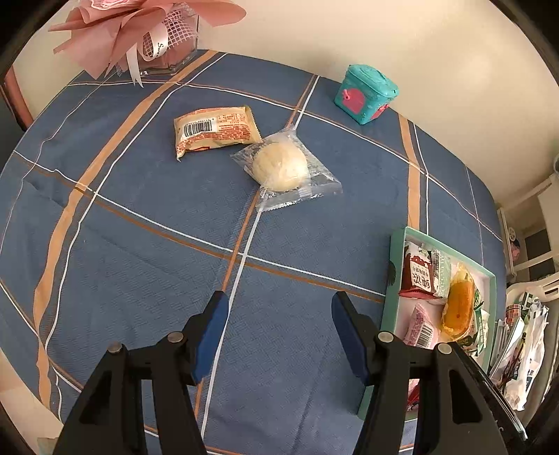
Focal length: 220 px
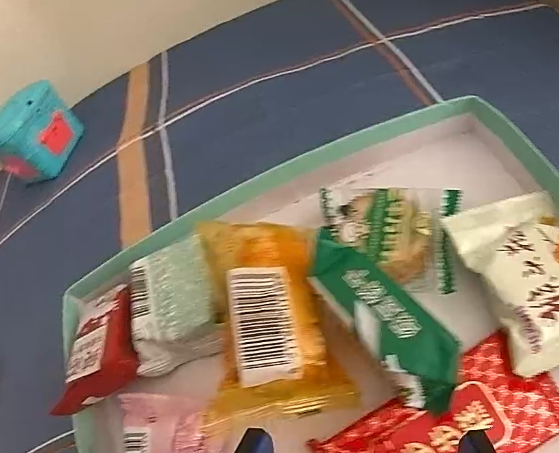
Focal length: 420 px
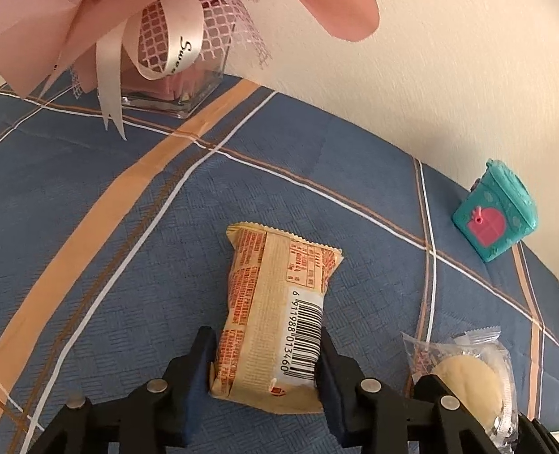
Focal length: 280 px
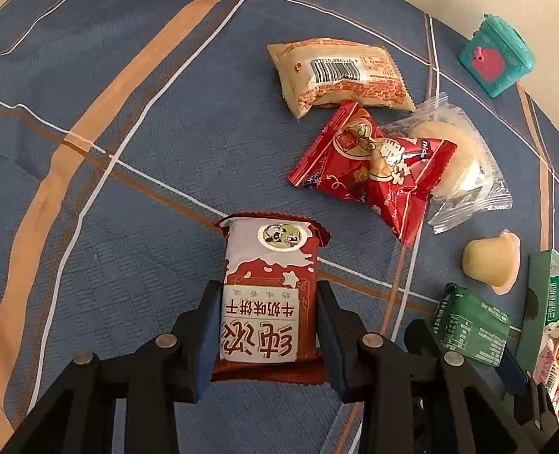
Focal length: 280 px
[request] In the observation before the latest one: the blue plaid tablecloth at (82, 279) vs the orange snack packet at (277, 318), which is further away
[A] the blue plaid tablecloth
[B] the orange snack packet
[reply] [A]
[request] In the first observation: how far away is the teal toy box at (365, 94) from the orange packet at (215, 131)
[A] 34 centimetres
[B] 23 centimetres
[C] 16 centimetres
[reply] [B]
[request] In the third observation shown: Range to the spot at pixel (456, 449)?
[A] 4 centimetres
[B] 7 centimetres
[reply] [A]
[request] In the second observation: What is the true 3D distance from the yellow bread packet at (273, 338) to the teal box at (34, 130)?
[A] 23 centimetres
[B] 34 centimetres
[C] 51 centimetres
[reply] [B]
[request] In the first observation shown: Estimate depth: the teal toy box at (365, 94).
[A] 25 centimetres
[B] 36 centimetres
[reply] [A]
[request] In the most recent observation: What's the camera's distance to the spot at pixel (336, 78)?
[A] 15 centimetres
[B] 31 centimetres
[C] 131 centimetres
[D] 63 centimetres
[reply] [A]
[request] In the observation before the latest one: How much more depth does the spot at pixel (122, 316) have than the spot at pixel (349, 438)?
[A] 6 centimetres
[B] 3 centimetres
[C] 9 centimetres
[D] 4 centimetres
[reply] [A]
